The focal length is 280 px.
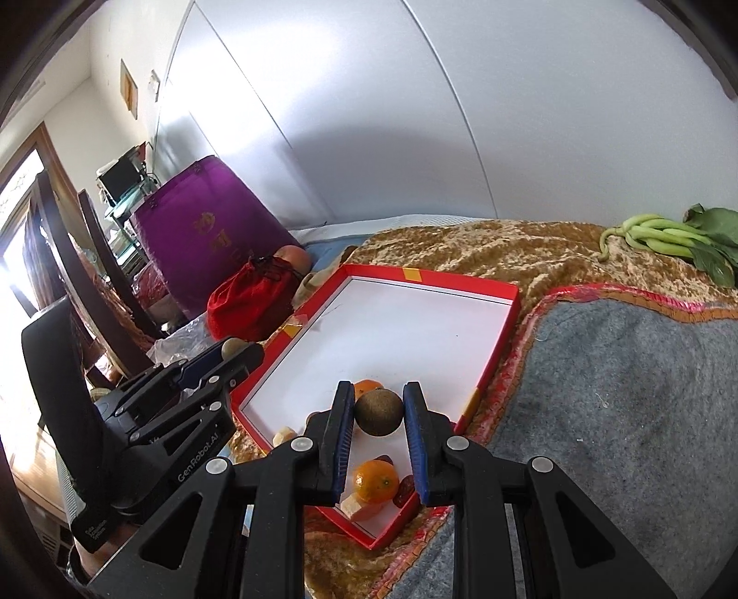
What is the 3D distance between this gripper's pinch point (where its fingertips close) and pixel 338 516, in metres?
0.135

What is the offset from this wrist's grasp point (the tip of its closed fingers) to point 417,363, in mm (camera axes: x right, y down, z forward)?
(39, 10, 142)

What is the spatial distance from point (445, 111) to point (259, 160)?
1.720 ft

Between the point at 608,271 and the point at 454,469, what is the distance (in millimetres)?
283

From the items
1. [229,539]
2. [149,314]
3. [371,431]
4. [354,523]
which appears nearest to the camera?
[229,539]

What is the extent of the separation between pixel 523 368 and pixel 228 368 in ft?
0.729

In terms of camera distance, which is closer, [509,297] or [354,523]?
[354,523]

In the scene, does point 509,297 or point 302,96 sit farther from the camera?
point 302,96

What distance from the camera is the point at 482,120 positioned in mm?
274

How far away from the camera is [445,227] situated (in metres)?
0.406

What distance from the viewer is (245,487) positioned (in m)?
0.063

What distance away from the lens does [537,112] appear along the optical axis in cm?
22.2

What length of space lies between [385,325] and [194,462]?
0.255 metres

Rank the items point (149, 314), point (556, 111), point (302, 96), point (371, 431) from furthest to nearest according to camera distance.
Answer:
point (149, 314), point (302, 96), point (556, 111), point (371, 431)

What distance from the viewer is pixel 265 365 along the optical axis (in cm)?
34.9

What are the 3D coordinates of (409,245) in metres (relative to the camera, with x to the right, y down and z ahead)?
(0.049, -0.105, 0.412)

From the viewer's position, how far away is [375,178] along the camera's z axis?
0.466 metres

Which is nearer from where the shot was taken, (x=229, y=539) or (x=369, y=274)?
(x=229, y=539)

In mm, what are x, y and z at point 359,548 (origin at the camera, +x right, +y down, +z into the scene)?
(-13, 170, 156)

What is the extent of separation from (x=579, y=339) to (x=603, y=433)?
0.275ft

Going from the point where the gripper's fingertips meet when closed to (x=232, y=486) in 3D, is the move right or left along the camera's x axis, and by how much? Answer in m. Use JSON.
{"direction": "left", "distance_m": 0.041}

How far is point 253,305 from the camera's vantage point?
1.272 ft

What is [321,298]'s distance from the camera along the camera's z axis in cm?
39.8

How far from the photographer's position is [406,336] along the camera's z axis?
0.990ft

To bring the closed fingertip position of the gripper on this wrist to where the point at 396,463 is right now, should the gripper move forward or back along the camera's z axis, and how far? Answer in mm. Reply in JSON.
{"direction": "forward", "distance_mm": 79}

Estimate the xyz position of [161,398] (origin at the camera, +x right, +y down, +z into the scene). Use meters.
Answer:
(-0.148, 0.057, 0.149)

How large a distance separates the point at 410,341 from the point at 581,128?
1.050ft
